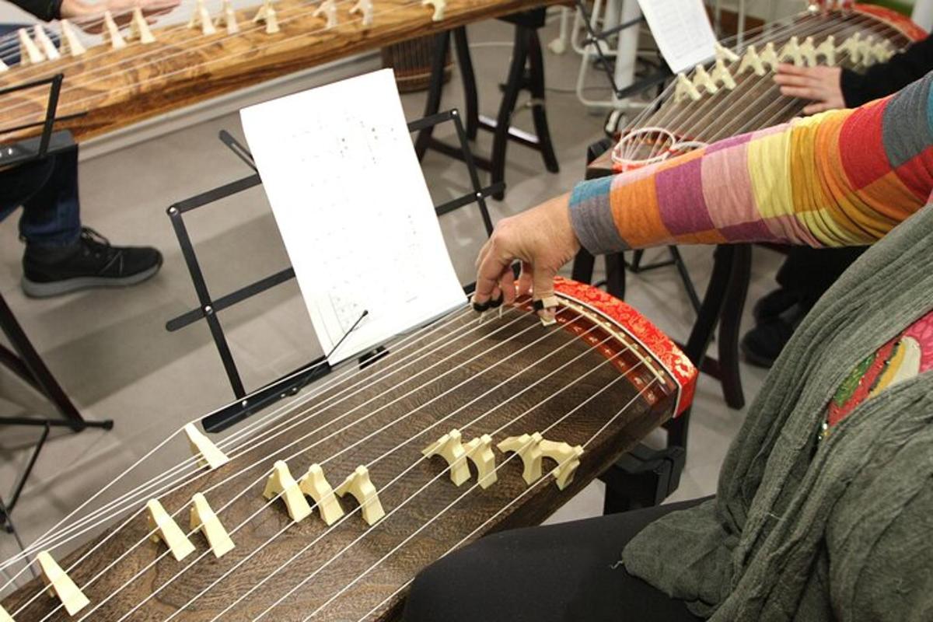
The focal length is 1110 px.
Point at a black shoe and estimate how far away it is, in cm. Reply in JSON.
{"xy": [85, 266], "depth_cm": 214.1}
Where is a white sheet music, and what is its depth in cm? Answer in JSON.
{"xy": [353, 210], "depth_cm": 126.3}
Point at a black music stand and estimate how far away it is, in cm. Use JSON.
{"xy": [285, 274], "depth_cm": 128.5}
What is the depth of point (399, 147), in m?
1.30
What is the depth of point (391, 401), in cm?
123.3
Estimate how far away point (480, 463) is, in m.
1.15
